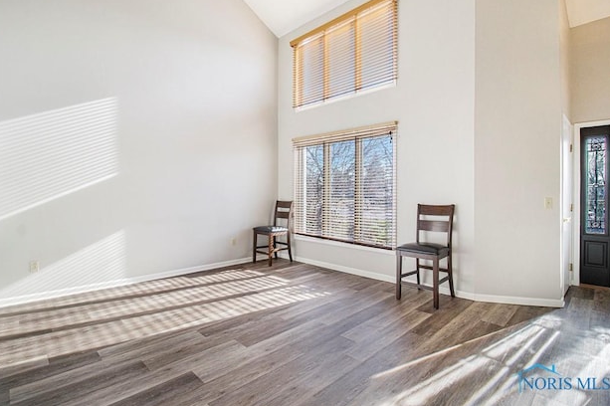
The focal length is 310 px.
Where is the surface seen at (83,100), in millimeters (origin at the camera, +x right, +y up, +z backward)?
(-2614, 1215, -3627)

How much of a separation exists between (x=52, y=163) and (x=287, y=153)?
323 cm

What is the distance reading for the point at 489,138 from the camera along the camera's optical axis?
3.26 metres

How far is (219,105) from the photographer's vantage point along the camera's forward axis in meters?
4.79

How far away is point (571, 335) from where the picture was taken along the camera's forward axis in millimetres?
2519

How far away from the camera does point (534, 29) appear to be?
3.07 meters

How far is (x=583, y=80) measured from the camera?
370 centimetres

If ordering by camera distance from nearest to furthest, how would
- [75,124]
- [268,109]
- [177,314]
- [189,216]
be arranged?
1. [177,314]
2. [75,124]
3. [189,216]
4. [268,109]

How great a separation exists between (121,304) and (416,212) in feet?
11.4

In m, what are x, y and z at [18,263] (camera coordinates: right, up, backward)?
(-3.06, -0.64, -3.32)

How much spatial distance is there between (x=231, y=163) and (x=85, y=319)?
2.82 m

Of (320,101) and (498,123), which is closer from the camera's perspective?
(498,123)

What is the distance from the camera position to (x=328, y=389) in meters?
1.87

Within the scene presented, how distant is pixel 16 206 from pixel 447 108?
4814 millimetres

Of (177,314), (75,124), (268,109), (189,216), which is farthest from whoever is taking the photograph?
(268,109)

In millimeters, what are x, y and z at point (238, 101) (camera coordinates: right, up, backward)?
(-1088, 1668, -5023)

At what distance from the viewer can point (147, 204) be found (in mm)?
4133

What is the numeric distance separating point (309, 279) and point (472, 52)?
3.29m

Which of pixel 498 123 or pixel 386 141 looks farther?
pixel 386 141

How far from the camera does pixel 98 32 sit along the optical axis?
12.2 ft

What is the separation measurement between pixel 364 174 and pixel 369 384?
9.47 feet

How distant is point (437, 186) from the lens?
3.60 meters
